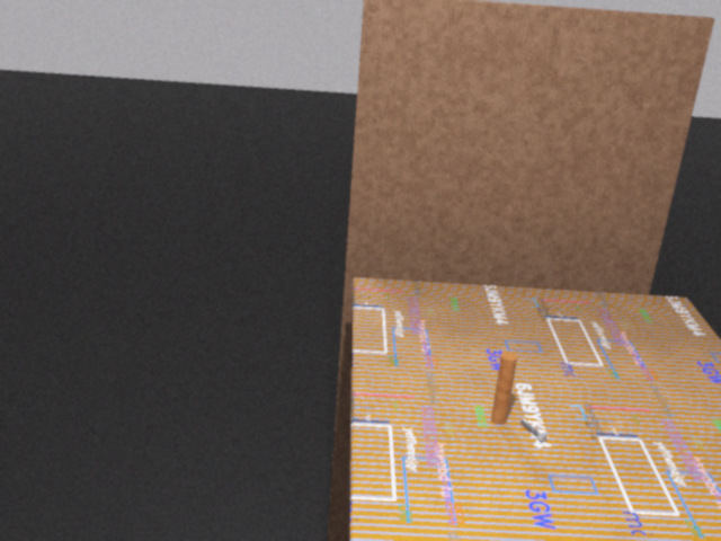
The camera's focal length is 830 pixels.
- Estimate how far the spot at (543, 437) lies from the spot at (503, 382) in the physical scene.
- 7 cm
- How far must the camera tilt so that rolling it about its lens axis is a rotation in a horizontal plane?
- 65 deg
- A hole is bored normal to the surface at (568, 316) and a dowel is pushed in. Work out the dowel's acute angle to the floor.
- 90 deg
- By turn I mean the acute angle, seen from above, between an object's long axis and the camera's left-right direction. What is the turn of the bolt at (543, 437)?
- 61 deg
